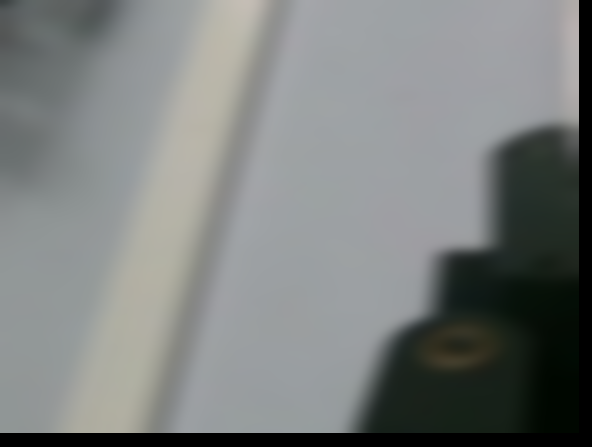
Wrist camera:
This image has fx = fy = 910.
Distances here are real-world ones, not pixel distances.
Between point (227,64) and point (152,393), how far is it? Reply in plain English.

The distance from point (152,393) to point (227,64) is 2.8 in.

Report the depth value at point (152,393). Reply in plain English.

Point (152,393) has a depth from the camera of 8.0 in.

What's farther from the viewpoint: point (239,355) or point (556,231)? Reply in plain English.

Of point (239,355) and point (556,231), the camera is farther from point (239,355).

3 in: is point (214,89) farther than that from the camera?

yep

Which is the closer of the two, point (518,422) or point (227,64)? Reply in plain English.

Between point (518,422) and point (227,64), the one closer to the camera is point (518,422).

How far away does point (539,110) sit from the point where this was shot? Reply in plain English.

Measured from the camera, point (539,110) is 5.4 in away.

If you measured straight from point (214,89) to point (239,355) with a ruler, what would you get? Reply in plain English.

Going straight from point (214,89) to point (239,355) covers 2.3 in.

